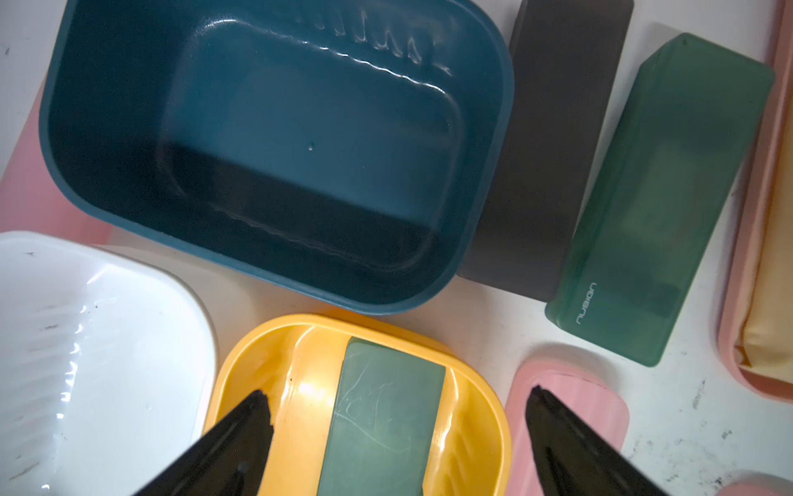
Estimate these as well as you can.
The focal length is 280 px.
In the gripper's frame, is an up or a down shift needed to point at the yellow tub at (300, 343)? down
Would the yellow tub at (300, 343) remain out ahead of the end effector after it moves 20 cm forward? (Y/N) N
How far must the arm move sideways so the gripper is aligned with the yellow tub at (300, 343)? left by 0.075 m
